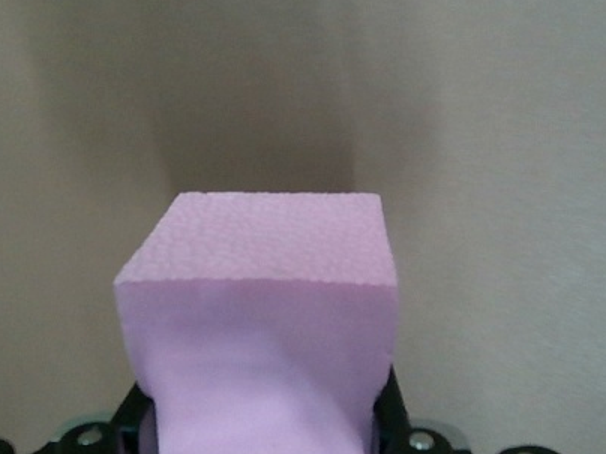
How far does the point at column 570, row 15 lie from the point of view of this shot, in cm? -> 17.9 cm
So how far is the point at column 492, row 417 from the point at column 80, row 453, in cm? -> 15.9 cm
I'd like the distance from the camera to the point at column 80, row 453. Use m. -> 0.114 m
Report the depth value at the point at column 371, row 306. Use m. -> 0.124 m
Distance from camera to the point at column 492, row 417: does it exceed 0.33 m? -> No
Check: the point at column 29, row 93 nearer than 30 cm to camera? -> Yes
